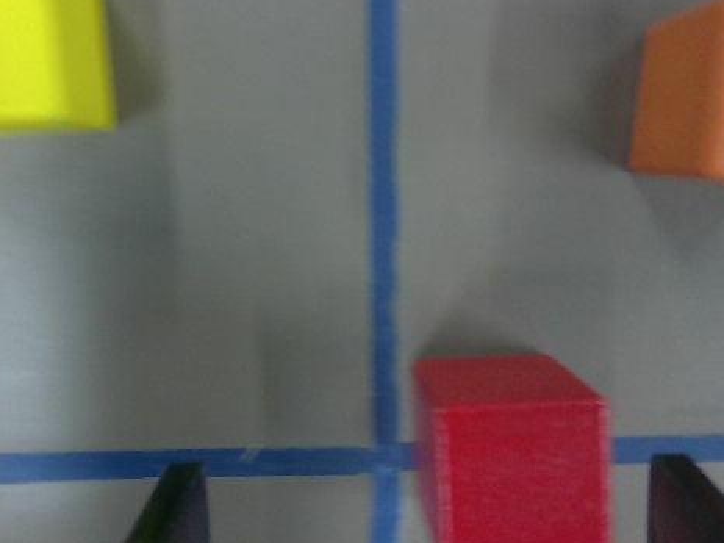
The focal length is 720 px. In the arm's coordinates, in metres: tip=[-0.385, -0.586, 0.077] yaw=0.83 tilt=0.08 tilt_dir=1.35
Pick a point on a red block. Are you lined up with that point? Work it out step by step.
Red block: at (512, 429)
Going straight down, the gripper lands at: (385, 366)
Error right in the image ≈ 0.030 m
Error up in the image ≈ -0.003 m
Image right, in the arm's axes = (cos(yaw), sin(yaw)) = (cos(0.83), sin(0.83)) = (0.675, 0.738)
Image up, in the arm's axes = (-sin(yaw), cos(yaw)) = (-0.738, 0.675)
Move = error right · image right + error up · image up = 0.030 · (0.675, 0.738) + (-0.003) · (-0.738, 0.675) = (0.022, 0.020) m
Target = tip + move = (-0.385, -0.586) + (0.022, 0.020) = (-0.363, -0.566) m
Distance to move = √(0.022² + 0.020²) = 0.030 m
Lined up (within 0.02 m)? 0.030 ≥ 0.02, so no
